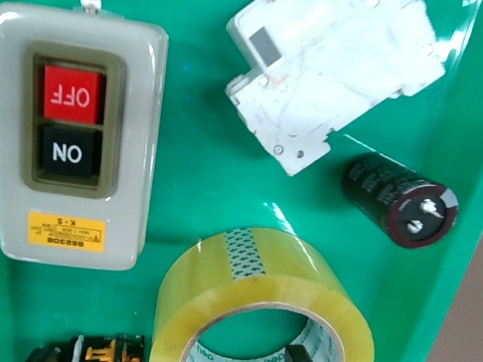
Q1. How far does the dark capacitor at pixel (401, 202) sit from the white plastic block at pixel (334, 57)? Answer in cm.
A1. Around 6.4 centimetres, point to point.

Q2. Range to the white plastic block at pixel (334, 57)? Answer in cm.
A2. Roughly 14.7 centimetres.

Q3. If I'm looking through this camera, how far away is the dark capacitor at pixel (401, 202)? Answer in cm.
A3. 15.6 centimetres, roughly.

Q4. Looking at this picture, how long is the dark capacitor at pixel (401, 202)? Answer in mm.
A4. My estimate is 54 millimetres.

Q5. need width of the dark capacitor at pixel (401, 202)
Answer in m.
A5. That'd be about 0.029 metres.

